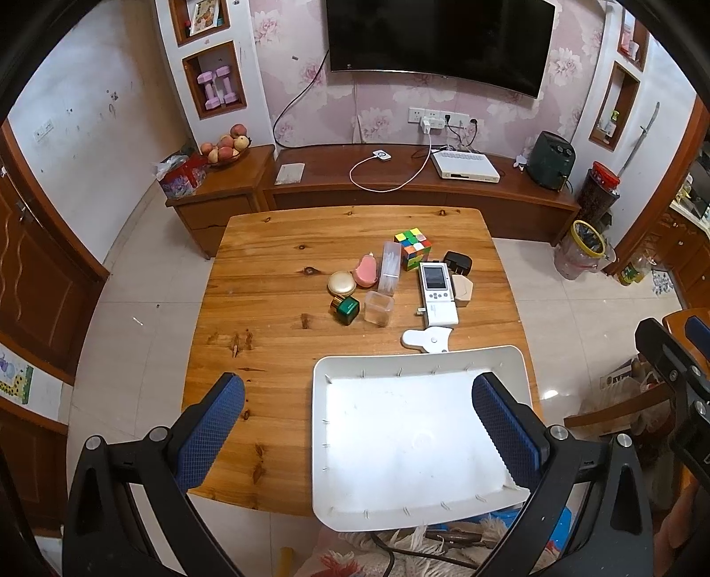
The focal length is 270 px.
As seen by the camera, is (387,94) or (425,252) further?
(387,94)

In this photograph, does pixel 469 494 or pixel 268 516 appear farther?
pixel 268 516

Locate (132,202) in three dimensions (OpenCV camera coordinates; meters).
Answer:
(-1.847, -0.780, 1.593)

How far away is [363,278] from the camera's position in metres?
0.493

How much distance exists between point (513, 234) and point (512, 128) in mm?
631

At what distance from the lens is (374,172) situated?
1.165 metres

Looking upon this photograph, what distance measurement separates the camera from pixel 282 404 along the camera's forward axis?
15.69 inches

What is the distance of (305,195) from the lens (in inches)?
46.32

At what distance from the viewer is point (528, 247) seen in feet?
4.545

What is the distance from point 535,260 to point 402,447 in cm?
145.0

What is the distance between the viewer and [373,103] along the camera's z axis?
43.42 inches

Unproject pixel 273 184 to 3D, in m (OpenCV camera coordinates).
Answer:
(-0.384, -0.521, 1.150)

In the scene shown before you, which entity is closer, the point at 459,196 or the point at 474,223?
the point at 474,223

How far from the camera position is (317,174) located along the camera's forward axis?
46.21 inches

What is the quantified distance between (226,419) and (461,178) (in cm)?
131.4

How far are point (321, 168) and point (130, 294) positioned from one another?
1.408 m

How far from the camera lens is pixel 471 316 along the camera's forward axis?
0.472 metres

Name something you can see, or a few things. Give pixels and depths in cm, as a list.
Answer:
- beige box [462, 290]: 47.4 cm
- pink case [366, 271]: 50.2 cm
- white tray [517, 357]: 35.1 cm
- gold compact [342, 283]: 49.2 cm
- wooden table [275, 249]: 56.3 cm
- black charger [457, 262]: 50.8 cm
